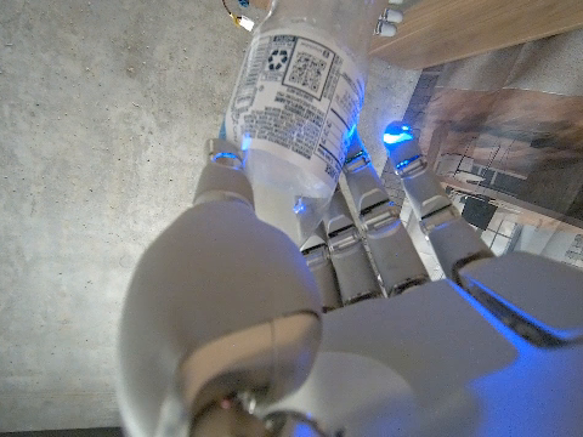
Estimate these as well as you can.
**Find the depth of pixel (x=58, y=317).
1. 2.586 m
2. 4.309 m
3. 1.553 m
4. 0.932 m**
4

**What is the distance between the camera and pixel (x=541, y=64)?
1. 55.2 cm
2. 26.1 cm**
1

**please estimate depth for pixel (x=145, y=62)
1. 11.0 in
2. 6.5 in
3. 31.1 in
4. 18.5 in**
3

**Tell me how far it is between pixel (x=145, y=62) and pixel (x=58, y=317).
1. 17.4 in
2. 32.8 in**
2

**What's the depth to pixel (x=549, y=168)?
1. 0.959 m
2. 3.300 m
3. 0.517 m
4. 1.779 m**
3

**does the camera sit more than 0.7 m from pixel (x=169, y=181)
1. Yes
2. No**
1

